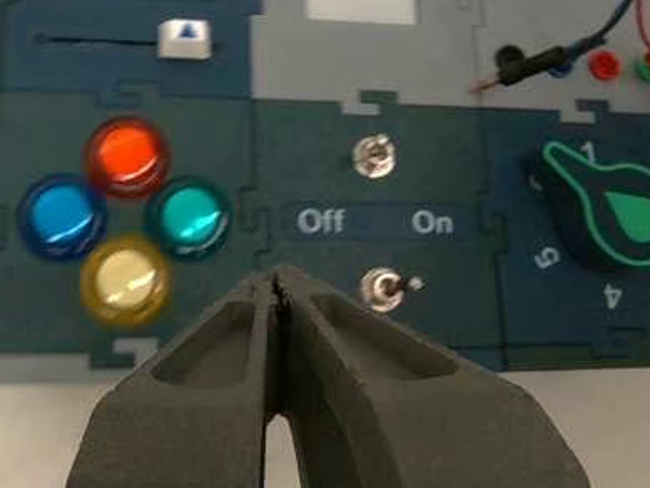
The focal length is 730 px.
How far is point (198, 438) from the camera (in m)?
0.07
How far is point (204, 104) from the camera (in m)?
0.29
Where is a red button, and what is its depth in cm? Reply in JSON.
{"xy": [126, 151], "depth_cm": 27.0}
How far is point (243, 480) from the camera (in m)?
0.07
